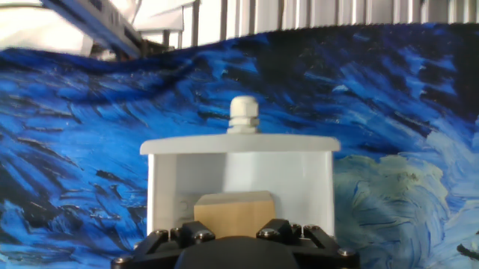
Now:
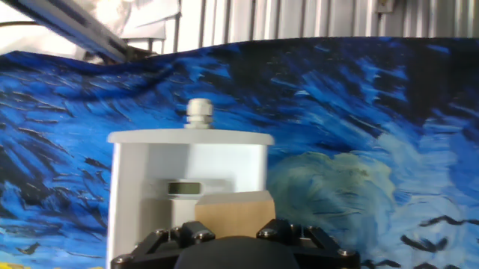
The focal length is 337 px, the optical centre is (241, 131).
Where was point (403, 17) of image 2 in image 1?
[447, 1]
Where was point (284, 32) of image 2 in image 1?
[317, 19]
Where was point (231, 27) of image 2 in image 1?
[257, 14]
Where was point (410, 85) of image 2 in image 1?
[459, 77]
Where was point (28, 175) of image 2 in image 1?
[31, 192]
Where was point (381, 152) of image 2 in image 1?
[431, 153]
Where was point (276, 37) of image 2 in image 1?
[308, 25]
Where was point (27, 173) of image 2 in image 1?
[30, 190]
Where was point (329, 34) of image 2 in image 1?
[367, 20]
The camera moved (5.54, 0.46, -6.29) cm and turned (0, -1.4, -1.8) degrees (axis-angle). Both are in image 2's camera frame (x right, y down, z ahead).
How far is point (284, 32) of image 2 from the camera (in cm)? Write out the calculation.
Match in image 1: (317, 19)
Lens distortion: small
With the camera's turn undone = (317, 19) rotated by (0, 1.4, 1.8) degrees = (329, 21)
Shift in x = 329 − 284 = 45 px
Pixels from centre = 329 − 241 = 88 px
Depth = (focal length × move right − pixels from centre × move ahead) / shift = (337 × 5.54 − 88 × (-6.29)) / 45 = (1866.98 − (-553.52)) / 45 = 2420.5 / 45 = 53.8 cm
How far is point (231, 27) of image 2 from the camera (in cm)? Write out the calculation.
Match in image 1: (257, 14)
Lens distortion: small
With the camera's turn undone = (257, 14) rotated by (0, 1.4, 1.8) degrees = (269, 15)
Shift in x = 269 − 231 = 38 px
Pixels from centre = 269 − 241 = 28 px
Depth = (focal length × move right − pixels from centre × move ahead) / shift = (337 × 5.54 − 28 × (-6.29)) / 38 = (1866.98 − (-176.12)) / 38 = 2043.1 / 38 = 53.8 cm
